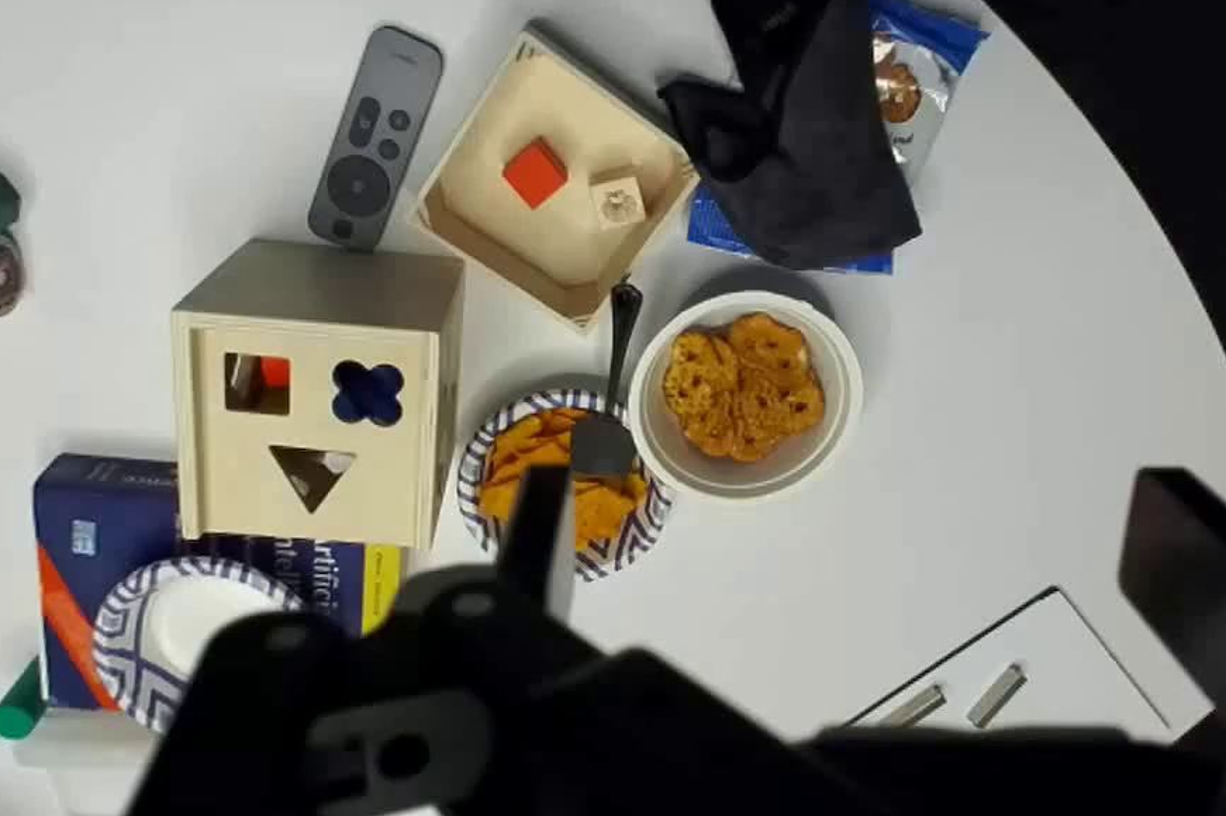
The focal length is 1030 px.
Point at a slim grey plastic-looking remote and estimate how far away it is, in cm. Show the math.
Pixel: (376, 138)
Opposite edges: (341, 245), (414, 32)
Size in the image = √((414 - 341)² + (245 - 32)²) = 225 px
True size ≈ 14.1 cm
Distance from the camera = focal length · true size / size in the image = 1030 · 14.1 / 225 = 64.5 cm
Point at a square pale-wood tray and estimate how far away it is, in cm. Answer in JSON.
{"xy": [559, 113], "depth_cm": 64.9}
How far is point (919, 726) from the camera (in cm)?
84.7
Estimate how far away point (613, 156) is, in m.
0.66
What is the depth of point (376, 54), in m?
0.63
